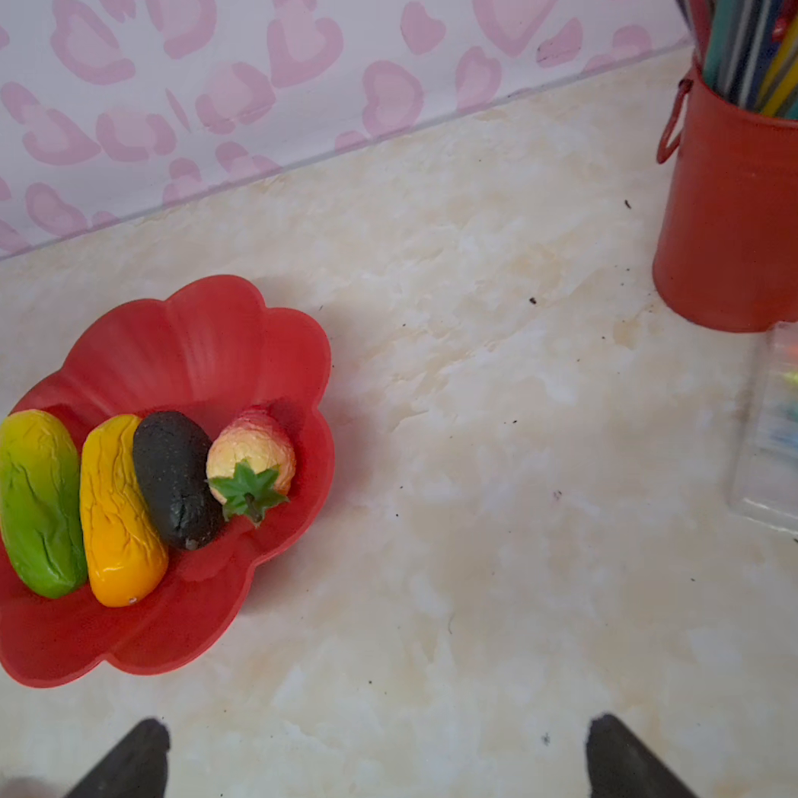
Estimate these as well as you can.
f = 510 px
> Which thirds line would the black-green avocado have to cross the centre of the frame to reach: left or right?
right
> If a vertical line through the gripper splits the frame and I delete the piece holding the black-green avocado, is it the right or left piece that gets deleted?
left
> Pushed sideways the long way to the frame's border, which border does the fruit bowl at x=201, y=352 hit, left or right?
right
